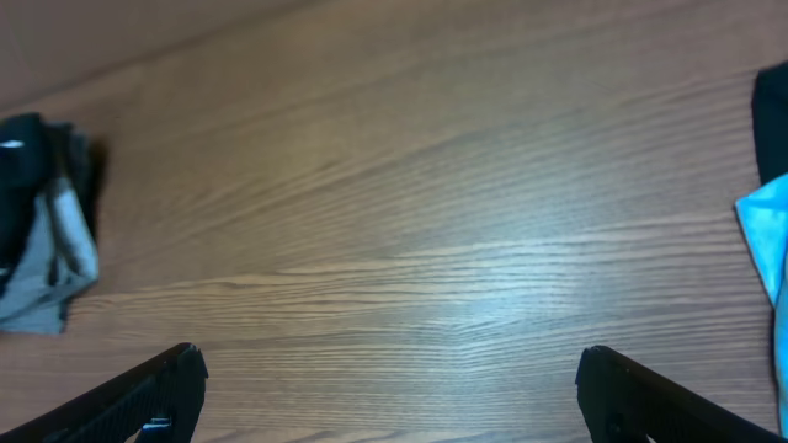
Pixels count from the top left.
If I'm the end effector, what's the offset to the black fabric seen at (776,111) from my fingertips? Report lengths in m. Return JSON. Use signs: + is right and up and forward.
=> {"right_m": 0.312, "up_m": 0.018, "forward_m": 0.261}
